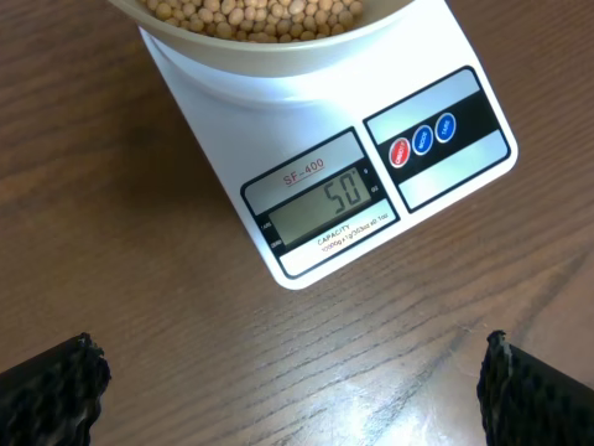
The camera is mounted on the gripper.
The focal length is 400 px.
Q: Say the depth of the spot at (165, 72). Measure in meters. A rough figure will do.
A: about 0.21 meters
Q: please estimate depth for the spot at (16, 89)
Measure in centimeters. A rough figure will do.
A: about 21 centimeters
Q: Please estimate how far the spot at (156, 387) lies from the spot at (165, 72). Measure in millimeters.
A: about 168 millimeters
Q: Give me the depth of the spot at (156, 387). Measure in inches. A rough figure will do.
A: about 9 inches
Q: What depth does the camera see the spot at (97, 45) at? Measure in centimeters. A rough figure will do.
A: about 21 centimeters
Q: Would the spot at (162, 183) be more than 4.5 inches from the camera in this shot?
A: yes
